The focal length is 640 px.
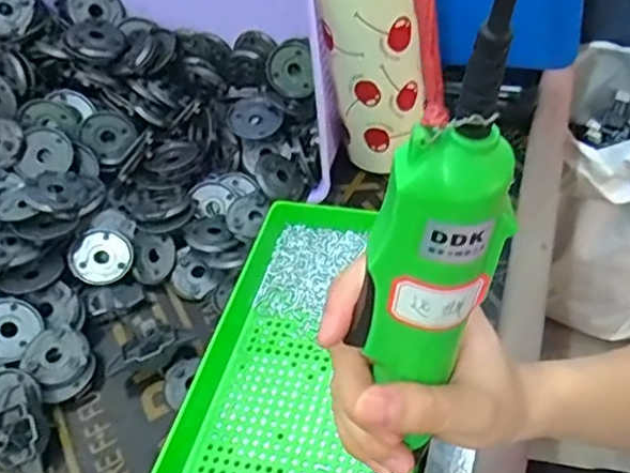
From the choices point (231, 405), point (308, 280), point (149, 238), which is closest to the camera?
point (231, 405)

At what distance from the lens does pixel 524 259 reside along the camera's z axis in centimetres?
47.0

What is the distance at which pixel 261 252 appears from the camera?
0.49 meters

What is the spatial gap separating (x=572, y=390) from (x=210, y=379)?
24.2 cm

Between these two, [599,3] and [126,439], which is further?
[599,3]

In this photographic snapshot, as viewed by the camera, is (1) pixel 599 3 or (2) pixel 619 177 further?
(1) pixel 599 3

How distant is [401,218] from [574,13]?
47.3cm

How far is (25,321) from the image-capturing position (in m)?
0.49

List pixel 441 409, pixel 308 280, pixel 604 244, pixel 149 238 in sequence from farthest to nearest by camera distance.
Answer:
pixel 604 244, pixel 149 238, pixel 308 280, pixel 441 409

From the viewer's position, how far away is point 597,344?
1.09 m

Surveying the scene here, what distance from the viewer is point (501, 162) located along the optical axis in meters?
0.19

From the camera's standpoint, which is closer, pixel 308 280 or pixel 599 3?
pixel 308 280

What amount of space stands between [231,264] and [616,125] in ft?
2.52

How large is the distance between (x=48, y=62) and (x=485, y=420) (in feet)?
1.55

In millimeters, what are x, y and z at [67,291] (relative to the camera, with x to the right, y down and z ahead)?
(-172, 40, 499)

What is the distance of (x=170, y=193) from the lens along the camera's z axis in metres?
0.53

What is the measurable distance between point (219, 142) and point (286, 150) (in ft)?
0.18

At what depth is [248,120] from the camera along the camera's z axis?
538mm

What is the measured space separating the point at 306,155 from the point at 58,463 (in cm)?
27.1

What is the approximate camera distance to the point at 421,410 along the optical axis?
0.24 metres

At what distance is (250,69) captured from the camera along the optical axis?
22.18 inches

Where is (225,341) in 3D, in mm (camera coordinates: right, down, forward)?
(-59, 73, 461)

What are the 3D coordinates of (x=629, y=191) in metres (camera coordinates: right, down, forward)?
(0.443, -0.065, 0.850)
